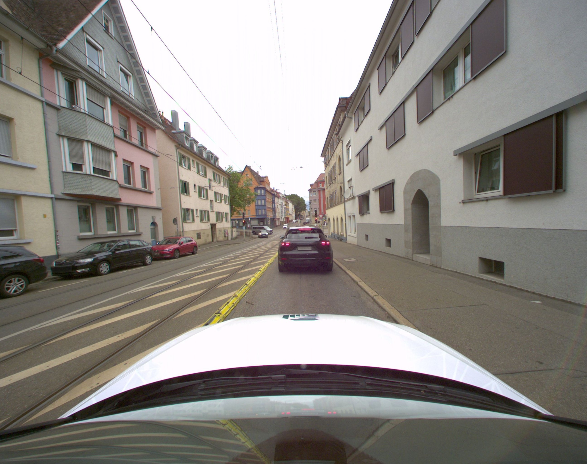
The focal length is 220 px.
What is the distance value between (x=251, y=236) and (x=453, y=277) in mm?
42114

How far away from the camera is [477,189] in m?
5.55

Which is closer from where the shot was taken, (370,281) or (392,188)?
(370,281)

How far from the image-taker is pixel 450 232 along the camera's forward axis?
6249mm

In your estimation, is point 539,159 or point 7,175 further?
point 7,175

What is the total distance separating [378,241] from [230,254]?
936 centimetres

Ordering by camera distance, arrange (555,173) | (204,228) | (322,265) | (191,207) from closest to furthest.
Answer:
(555,173)
(322,265)
(191,207)
(204,228)

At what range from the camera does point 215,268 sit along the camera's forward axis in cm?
935

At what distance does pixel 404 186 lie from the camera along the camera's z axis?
8.85 m

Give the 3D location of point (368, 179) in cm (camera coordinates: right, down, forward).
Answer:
(428, -307, 1332)

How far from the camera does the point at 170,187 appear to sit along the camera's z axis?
2206 centimetres

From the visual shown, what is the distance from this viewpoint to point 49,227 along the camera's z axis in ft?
34.8

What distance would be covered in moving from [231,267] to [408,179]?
7924mm

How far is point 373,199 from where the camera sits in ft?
41.1

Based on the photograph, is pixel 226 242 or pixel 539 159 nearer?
pixel 539 159

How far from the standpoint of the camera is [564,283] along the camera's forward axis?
11.7ft

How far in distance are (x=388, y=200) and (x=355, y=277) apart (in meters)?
5.34

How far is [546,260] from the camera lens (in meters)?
3.84

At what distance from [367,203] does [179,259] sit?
41.7 ft

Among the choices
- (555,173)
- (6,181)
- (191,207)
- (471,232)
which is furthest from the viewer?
(191,207)

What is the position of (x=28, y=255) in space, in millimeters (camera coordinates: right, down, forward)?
(-8045, 731, 6567)

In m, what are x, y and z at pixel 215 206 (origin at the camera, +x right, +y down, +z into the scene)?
(-11.91, -3.40, 31.69)

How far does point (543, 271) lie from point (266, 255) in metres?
11.6
